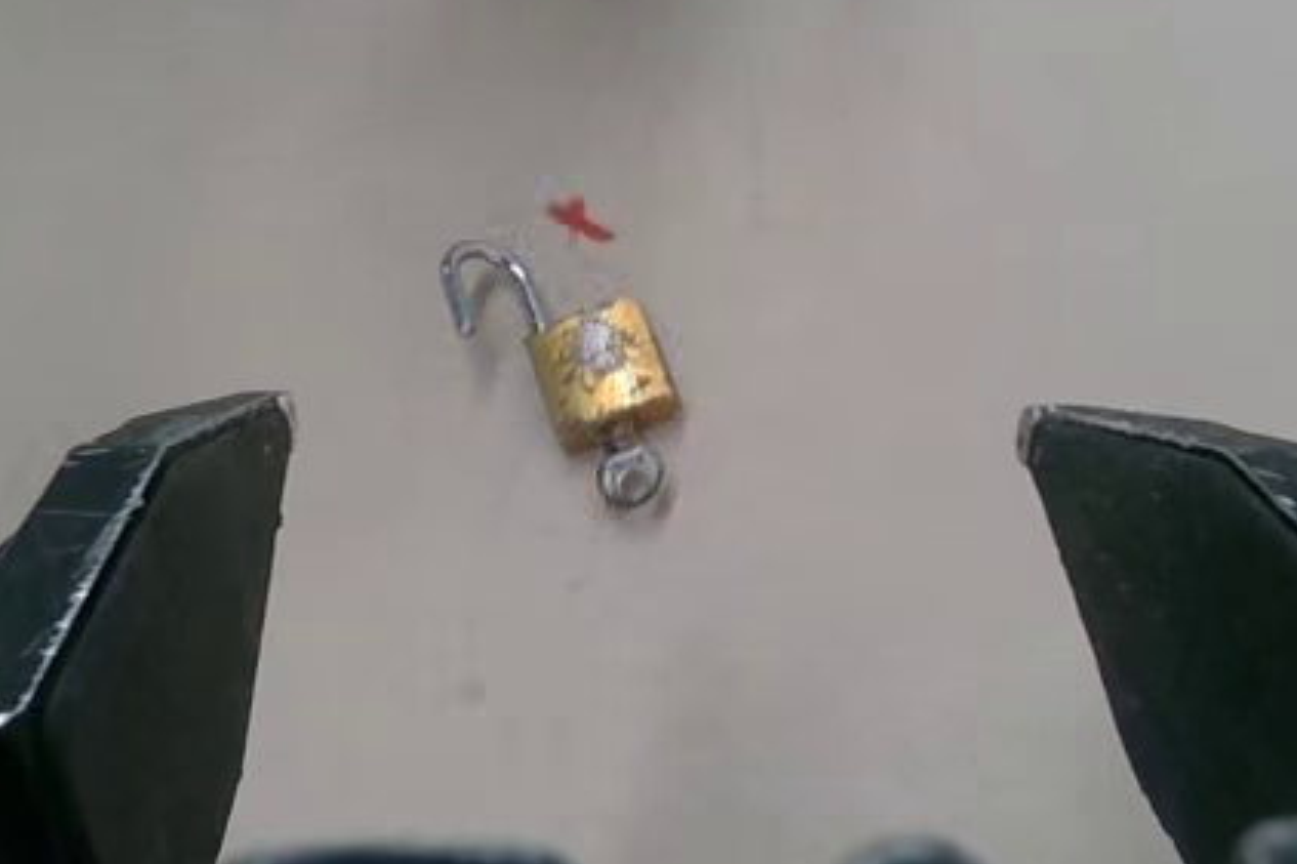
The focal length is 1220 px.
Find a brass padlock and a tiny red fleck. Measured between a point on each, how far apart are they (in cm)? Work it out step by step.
Brass padlock: pixel (600, 364), depth ≈ 21.7 cm
Tiny red fleck: pixel (567, 210), depth ≈ 24.8 cm
Gap in the image plane ≈ 3.2 cm
Depth gap = 24.8 - 21.7 = 3.1 cm
Total distance = √(gap in the image plane² + depth gap²) = √(3.2² + 3.1²) = 4.5 cm
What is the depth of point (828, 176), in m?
0.25
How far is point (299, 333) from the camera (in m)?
0.24
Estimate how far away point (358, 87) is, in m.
0.27
